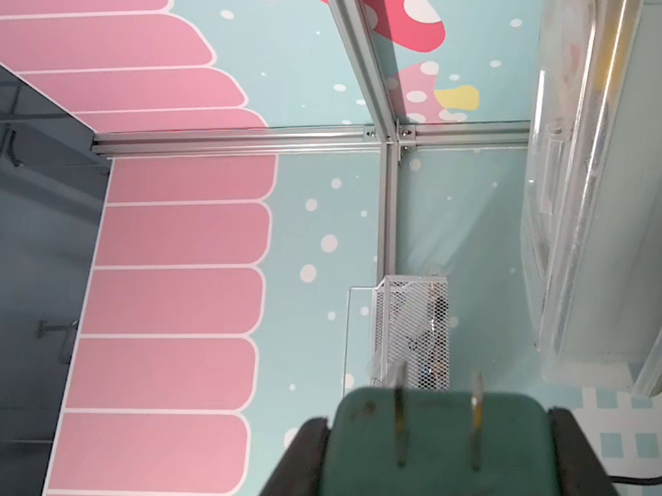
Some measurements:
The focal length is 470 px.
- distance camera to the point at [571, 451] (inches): 3
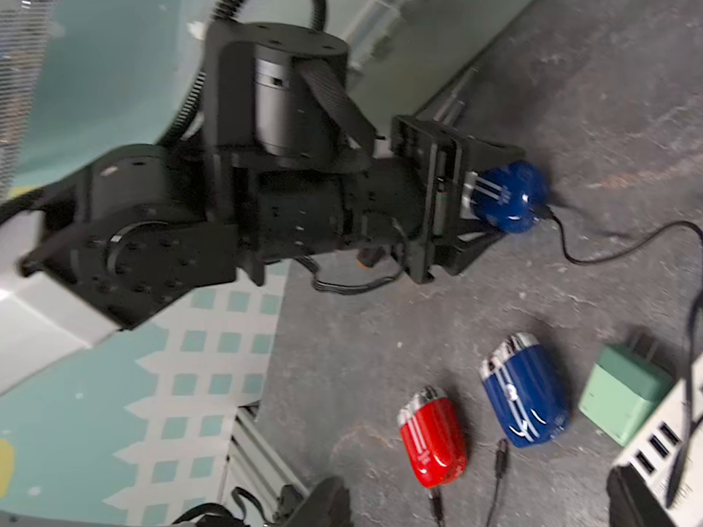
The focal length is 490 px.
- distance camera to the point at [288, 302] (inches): 30
